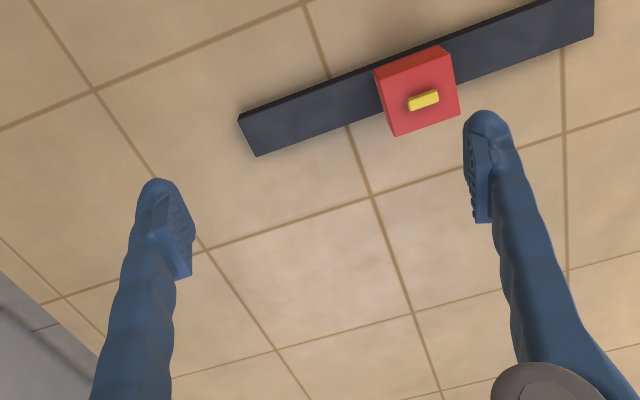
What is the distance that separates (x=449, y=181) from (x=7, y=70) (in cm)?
46.7

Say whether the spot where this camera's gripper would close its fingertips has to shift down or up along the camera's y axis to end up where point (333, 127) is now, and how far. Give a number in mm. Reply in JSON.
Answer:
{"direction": "up", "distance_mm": 62}

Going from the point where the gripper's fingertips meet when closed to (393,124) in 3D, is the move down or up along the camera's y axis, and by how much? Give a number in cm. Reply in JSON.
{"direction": "up", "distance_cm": 5.5}

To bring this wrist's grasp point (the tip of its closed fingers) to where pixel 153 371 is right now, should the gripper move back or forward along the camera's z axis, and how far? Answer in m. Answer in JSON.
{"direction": "back", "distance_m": 0.077}

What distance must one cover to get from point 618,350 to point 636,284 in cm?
15.8

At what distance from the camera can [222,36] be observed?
14.22 inches

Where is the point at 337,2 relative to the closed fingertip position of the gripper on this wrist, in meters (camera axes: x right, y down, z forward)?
(0.016, -0.166, 0.173)

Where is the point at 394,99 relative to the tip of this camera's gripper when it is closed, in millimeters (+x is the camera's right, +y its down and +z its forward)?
(62, -73, 151)

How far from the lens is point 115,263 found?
0.504m

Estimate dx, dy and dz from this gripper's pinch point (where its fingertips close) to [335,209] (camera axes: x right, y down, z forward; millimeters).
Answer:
(19, 22, 295)

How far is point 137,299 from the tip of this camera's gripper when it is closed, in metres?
0.092

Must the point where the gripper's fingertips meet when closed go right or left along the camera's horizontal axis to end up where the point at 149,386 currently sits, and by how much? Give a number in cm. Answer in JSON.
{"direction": "left", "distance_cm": 4.2}

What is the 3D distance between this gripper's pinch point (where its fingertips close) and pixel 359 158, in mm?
265

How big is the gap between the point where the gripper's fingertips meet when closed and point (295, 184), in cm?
27.5

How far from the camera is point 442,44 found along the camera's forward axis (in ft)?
1.166

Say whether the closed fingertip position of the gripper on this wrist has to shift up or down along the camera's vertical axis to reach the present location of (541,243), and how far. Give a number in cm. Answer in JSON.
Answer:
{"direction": "down", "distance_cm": 2.2}

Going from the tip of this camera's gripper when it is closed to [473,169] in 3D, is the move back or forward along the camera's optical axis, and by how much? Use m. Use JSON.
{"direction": "back", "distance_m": 0.037}

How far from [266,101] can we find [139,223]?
26.7cm

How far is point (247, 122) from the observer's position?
1.274 ft

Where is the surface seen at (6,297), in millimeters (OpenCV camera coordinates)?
(-1211, 377, 1508)
